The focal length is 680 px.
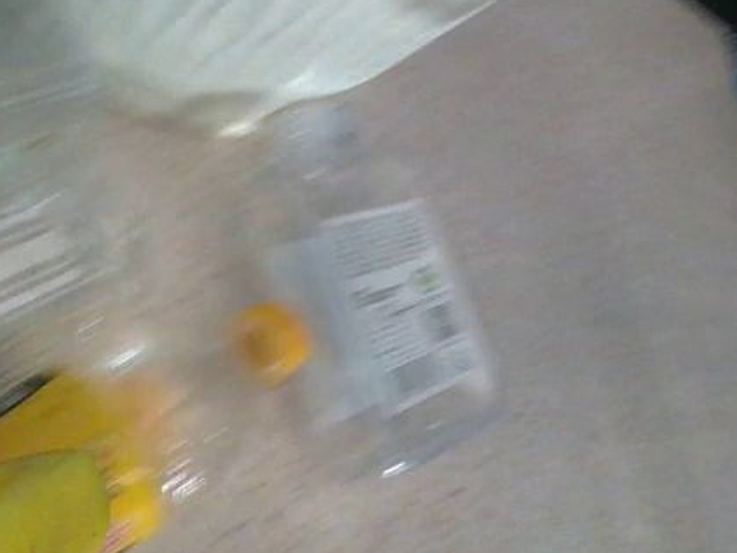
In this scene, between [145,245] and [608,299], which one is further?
[608,299]

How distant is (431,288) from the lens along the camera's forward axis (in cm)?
30.5

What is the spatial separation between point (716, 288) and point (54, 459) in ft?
2.016

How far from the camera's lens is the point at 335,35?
0.239 meters

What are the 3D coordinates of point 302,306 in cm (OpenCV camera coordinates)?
(-2.7, 1.2, 28.4)

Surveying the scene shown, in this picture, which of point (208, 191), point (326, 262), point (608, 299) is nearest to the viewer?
point (326, 262)

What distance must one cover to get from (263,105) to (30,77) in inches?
3.67

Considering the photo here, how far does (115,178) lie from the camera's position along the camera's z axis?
28.3cm

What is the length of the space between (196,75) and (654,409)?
38.7 cm

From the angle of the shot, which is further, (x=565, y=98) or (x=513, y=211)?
(x=565, y=98)

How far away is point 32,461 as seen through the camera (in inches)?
3.55

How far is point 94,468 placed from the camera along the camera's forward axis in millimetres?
99

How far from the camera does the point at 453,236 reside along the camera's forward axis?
39.8cm

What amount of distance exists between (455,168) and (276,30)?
0.666 ft

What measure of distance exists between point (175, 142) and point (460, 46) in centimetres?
23.2

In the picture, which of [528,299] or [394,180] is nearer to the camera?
[394,180]

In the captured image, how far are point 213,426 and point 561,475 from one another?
0.221 m

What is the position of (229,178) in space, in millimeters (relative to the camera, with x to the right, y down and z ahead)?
(-63, -45, 315)

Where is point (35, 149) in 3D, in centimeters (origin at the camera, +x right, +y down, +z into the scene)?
(-10.8, -4.2, 22.8)

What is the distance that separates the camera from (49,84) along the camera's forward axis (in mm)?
231

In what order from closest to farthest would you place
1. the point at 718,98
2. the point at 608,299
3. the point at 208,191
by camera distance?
the point at 208,191 < the point at 608,299 < the point at 718,98

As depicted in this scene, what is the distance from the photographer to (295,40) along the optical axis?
0.241 metres

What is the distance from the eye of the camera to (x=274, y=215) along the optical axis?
0.299 metres
